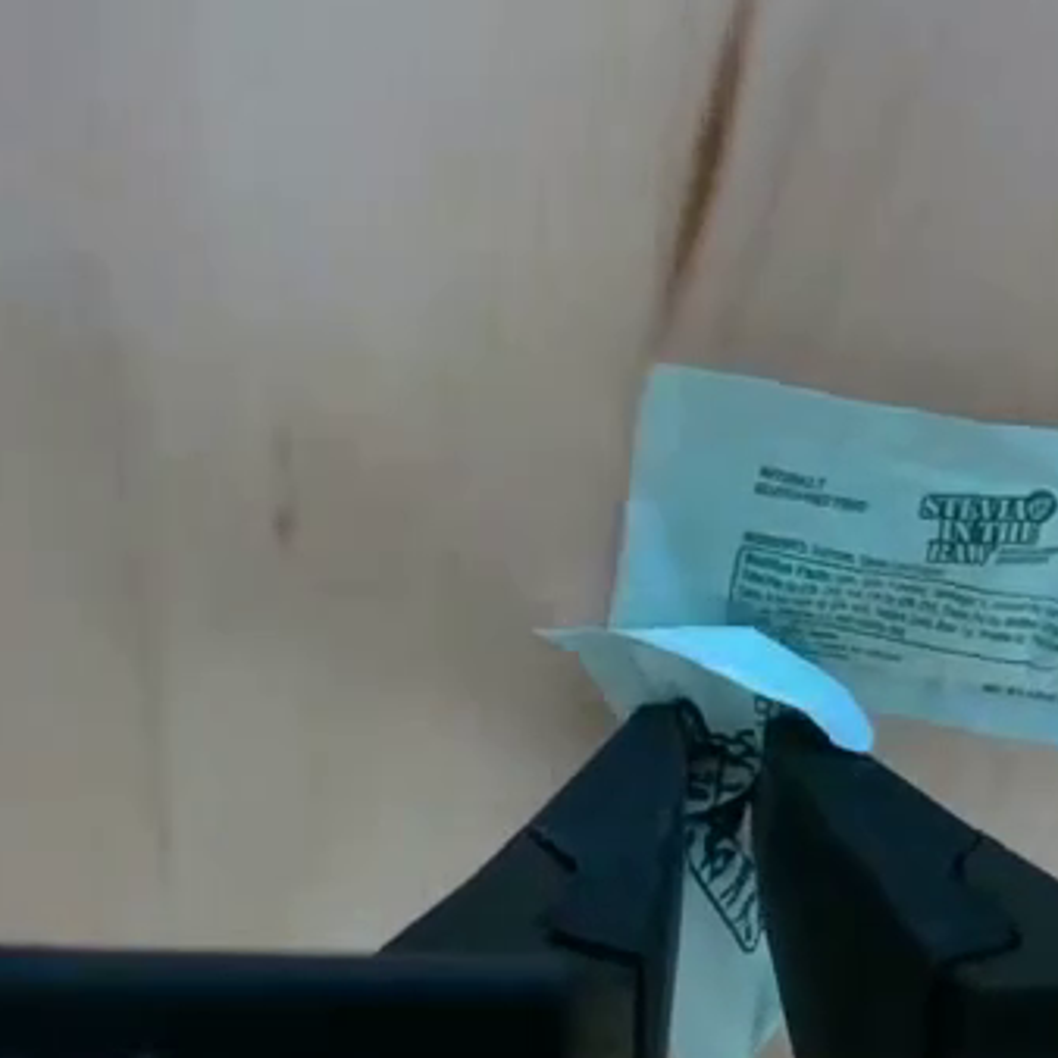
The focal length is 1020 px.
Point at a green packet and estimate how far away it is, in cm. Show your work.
Pixel: (993, 564)
Edge pixels: (925, 717), (974, 423)
Apparent size = √((974 - 925)² + (717 - 423)²) = 298 px
Actual size ≈ 3.1 cm
Depth = focal length · actual size / apparent size = 1020 · 3.1 / 298 = 10.6 cm
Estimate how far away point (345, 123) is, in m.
0.091
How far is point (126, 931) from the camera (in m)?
0.124
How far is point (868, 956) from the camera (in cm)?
6.6
